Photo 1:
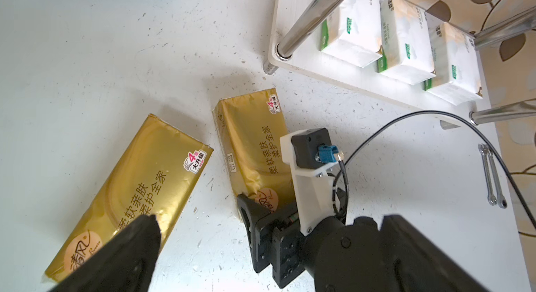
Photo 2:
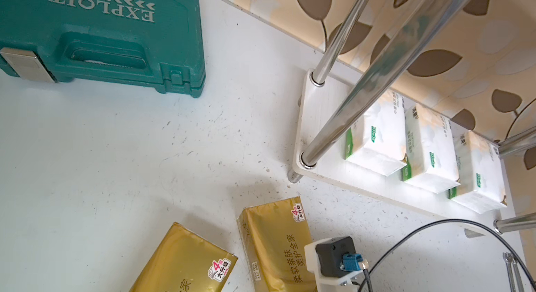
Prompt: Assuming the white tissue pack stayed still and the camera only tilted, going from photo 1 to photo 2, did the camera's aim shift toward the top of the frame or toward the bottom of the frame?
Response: Toward the top of the frame.

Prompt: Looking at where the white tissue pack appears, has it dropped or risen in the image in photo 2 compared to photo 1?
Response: Dropped.

